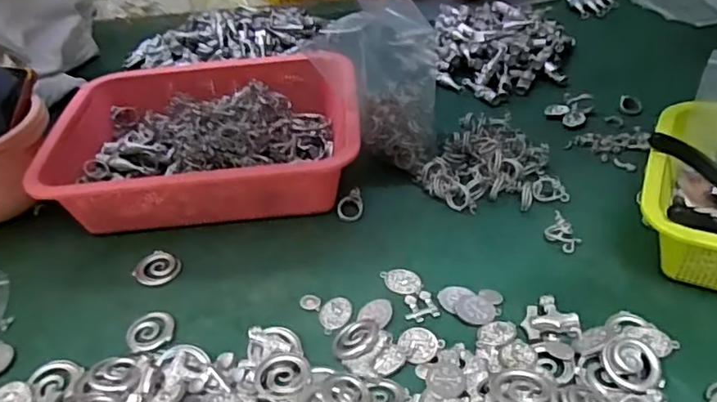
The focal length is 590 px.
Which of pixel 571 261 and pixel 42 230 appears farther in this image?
pixel 42 230

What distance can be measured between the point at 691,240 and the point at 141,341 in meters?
0.418

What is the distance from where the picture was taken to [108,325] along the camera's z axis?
0.480m

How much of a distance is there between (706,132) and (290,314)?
1.296ft

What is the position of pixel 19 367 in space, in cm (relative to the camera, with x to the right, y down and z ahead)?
(-26.4, 13.0, 45.5)

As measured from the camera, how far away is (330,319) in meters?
0.469

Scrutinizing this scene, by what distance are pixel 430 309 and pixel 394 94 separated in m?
0.247

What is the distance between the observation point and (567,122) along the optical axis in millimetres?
656

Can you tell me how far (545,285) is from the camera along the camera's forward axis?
48.3 centimetres

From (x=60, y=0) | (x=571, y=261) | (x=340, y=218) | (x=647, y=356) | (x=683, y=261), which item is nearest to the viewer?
(x=647, y=356)

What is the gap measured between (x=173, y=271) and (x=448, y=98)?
0.381 meters

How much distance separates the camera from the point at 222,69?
0.782 metres

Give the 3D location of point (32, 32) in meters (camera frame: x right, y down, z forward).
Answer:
(-0.404, -0.209, 0.729)

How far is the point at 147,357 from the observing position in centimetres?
43.4

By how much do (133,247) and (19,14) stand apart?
0.368 m

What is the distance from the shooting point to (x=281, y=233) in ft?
1.820

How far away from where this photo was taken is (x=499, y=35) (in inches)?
30.06

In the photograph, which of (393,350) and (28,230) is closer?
(393,350)

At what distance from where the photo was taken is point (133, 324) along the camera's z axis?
1.576 feet

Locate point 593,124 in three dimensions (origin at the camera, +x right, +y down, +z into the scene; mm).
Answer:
(260, -84, 653)

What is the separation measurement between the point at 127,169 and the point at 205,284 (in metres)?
0.158

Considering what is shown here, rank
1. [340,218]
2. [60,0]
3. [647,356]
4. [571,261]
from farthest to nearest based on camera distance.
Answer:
[60,0], [340,218], [571,261], [647,356]

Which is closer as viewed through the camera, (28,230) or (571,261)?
(571,261)
